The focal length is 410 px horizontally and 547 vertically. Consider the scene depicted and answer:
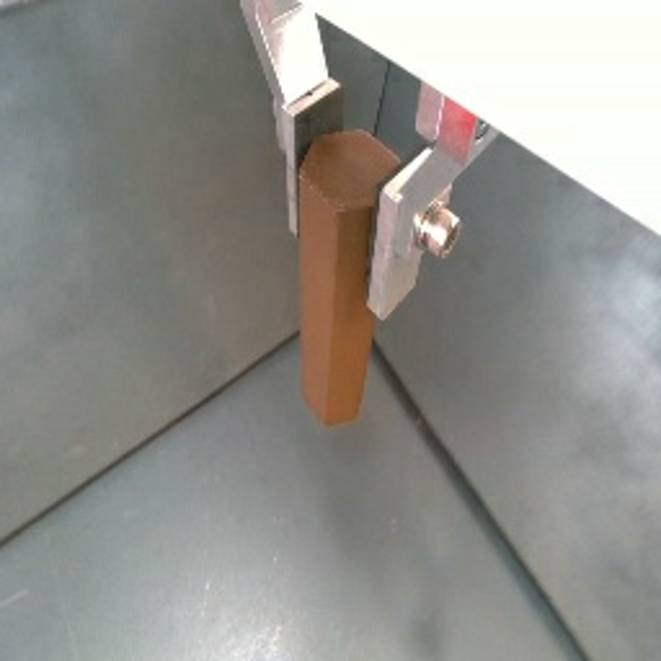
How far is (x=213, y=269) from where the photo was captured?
29.0 centimetres

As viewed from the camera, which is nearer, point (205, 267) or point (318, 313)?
point (318, 313)

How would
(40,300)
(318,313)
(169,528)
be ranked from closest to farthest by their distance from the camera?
(318,313)
(40,300)
(169,528)

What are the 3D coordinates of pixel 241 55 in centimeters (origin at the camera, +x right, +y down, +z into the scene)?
(-5.6, -14.5, 27.9)

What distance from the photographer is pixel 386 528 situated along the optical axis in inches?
10.87

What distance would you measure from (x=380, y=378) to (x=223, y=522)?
0.143 meters

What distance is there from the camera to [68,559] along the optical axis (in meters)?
0.259

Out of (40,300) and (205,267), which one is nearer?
(40,300)

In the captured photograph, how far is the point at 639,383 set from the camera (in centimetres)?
23.1

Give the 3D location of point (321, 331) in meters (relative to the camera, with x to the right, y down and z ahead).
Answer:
(0.000, 0.000, 0.160)

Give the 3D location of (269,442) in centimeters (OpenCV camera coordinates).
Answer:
(-3.9, 6.0, 29.8)

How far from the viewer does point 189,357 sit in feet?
0.957

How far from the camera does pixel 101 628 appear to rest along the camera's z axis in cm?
24.4

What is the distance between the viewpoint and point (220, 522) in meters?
0.273

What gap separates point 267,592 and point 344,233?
0.660 feet

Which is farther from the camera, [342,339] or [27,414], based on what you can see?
[27,414]

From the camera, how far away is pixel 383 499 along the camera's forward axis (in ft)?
0.933

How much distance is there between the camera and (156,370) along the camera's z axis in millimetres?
282

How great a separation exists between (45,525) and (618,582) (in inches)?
14.11

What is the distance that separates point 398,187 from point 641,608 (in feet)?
0.805

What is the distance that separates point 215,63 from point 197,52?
0.012m

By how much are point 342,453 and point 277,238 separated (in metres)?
0.130

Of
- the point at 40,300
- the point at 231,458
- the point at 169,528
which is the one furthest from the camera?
the point at 231,458
